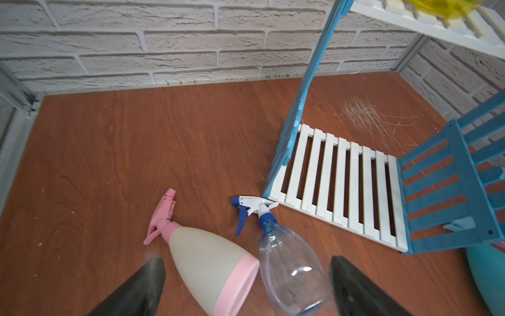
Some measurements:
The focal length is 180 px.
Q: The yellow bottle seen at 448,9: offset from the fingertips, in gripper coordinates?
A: 19.8 cm to the right, 13.6 cm up, 15.9 cm forward.
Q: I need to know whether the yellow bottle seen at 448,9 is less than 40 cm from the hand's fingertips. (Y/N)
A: Y.
